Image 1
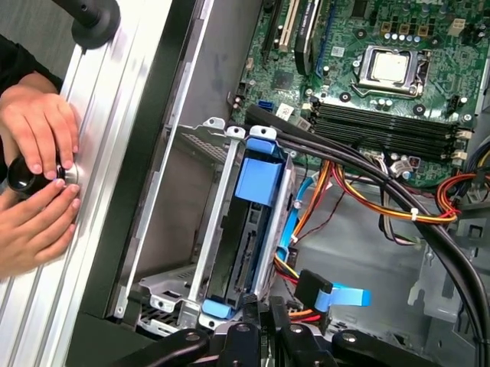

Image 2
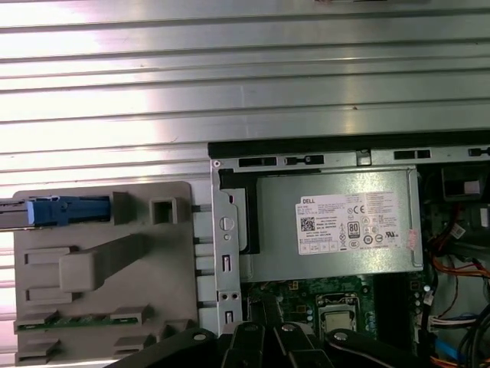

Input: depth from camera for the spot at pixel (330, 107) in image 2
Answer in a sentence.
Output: The z-distance from the camera to the spot at pixel (330, 107) in image 2 is 387 millimeters.
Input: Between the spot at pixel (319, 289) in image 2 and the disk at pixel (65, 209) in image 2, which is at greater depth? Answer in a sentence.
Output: For the spot at pixel (319, 289) in image 2 versus the disk at pixel (65, 209) in image 2, the deeper object is the spot at pixel (319, 289) in image 2.
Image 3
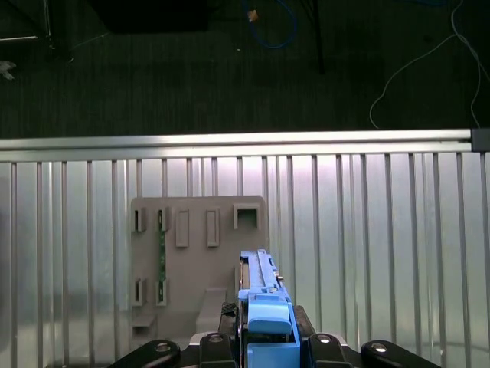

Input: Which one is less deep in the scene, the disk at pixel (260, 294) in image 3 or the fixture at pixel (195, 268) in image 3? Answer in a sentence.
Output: Comparing the disk at pixel (260, 294) in image 3 and the fixture at pixel (195, 268) in image 3, the smaller distance from the camera belongs to the disk.
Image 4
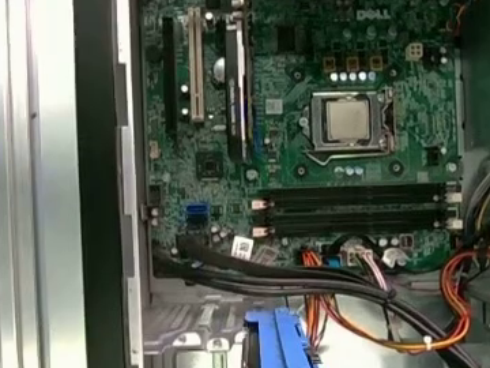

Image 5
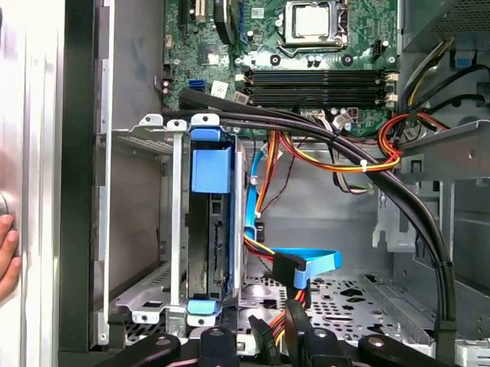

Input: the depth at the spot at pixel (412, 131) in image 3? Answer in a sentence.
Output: The spot at pixel (412, 131) in image 3 lies at roughly 487 millimeters from the camera.
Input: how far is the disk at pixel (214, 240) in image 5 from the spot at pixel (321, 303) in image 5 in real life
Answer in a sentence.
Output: Going straight from the spot at pixel (321, 303) in image 5 to the disk at pixel (214, 240) in image 5 covers 124 millimeters.
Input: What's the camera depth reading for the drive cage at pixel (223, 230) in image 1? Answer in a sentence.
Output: The estimated depth of the drive cage at pixel (223, 230) in image 1 from the camera is 194 millimeters.
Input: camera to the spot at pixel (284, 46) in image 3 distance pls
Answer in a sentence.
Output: The z-distance from the camera to the spot at pixel (284, 46) in image 3 is 1300 millimeters.
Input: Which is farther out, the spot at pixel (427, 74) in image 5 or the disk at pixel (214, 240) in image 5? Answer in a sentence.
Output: Looking at the spot at pixel (427, 74) in image 5 and the disk at pixel (214, 240) in image 5, the one further back is the spot at pixel (427, 74) in image 5.
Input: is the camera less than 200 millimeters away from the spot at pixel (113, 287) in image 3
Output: no
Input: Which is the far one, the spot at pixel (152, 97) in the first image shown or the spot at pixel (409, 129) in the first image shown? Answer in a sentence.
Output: Looking at the spot at pixel (152, 97) in the first image shown and the spot at pixel (409, 129) in the first image shown, the one further back is the spot at pixel (409, 129) in the first image shown.
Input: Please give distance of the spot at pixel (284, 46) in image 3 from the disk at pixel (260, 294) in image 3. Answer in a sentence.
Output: The spot at pixel (284, 46) in image 3 and the disk at pixel (260, 294) in image 3 sit about 1346 millimeters from each other.
